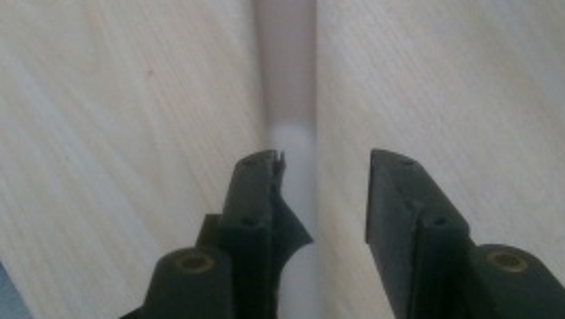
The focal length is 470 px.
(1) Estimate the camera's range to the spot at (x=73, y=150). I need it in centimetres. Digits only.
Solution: 16.2
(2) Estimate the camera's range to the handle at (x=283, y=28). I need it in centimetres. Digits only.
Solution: 16.2
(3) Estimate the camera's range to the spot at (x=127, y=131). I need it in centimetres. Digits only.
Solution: 16.3
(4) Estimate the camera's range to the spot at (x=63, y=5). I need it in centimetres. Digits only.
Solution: 16.5
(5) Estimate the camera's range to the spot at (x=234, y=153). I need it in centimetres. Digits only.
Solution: 16.2
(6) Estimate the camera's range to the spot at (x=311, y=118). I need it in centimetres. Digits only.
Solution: 15.9
